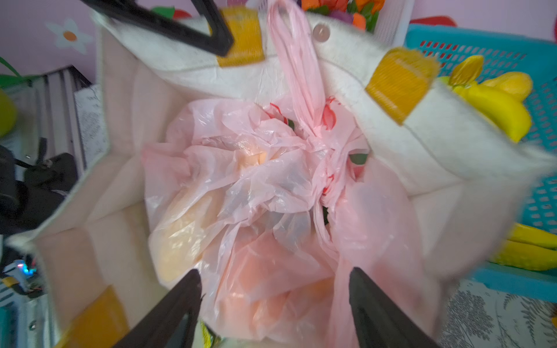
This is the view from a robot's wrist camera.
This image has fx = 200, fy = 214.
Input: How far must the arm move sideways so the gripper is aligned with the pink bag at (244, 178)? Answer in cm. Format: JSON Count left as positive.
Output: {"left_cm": 2.6}
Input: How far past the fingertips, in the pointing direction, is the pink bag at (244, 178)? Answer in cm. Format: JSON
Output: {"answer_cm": 9.2}
